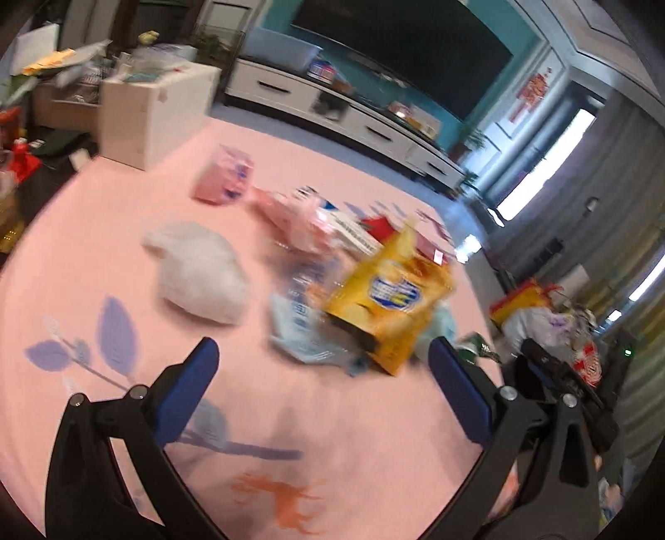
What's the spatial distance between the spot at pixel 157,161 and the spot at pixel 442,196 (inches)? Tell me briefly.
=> About 97.5 inches apart.
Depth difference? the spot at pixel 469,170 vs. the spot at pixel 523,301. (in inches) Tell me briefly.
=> Approximately 44.5 inches.
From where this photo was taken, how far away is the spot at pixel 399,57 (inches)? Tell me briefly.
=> Close to 56.0 inches.
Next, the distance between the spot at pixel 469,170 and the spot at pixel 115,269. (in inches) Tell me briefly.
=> I'd say 115.1 inches.
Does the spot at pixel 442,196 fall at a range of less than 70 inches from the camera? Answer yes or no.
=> No.
